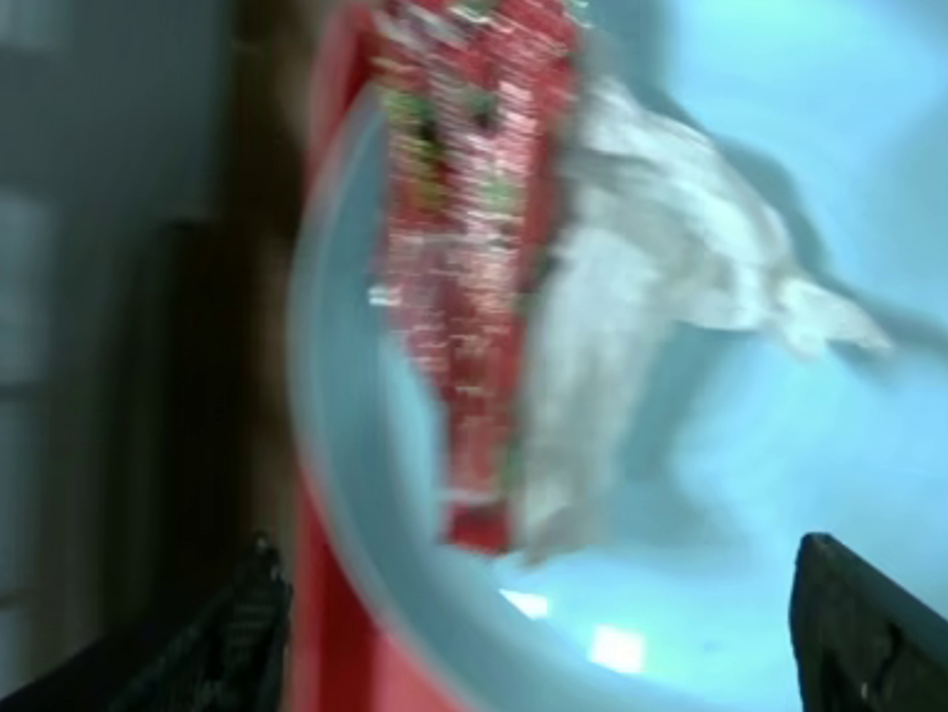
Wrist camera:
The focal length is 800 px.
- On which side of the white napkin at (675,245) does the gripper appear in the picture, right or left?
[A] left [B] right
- A
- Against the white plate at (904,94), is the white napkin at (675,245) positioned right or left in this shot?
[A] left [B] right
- A
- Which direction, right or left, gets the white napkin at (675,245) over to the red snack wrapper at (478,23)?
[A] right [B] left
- B
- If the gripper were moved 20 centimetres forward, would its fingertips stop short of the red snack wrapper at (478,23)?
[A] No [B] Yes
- A
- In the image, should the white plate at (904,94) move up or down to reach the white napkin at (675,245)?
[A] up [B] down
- B
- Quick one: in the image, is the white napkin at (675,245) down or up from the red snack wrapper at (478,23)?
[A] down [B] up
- A
